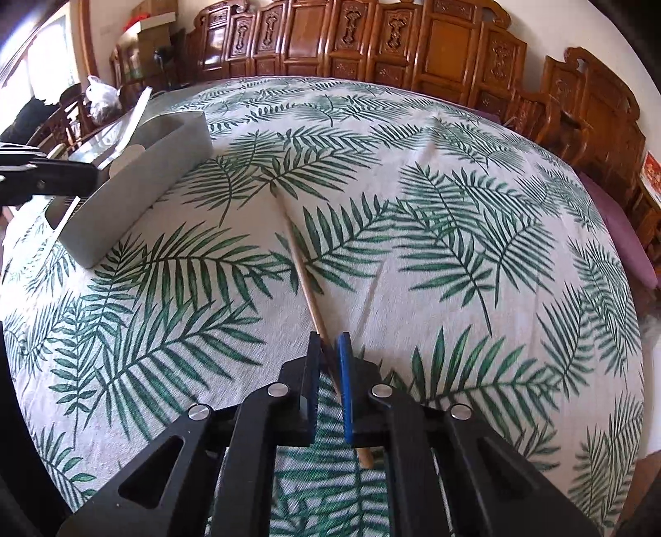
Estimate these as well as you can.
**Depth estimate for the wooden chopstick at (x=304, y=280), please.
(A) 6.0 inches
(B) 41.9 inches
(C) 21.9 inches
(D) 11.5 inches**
A

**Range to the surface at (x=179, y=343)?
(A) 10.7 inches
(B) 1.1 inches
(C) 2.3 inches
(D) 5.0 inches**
D

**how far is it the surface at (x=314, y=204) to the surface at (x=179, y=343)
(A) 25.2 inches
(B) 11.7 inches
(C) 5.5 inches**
C

